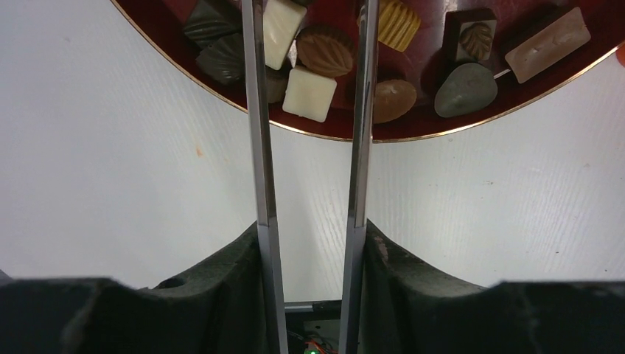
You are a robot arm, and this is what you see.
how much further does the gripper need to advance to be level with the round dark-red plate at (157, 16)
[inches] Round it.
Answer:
approximately 4 in
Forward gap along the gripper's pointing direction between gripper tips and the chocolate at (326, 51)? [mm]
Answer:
approximately 82 mm
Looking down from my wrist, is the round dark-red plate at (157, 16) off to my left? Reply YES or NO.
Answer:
YES
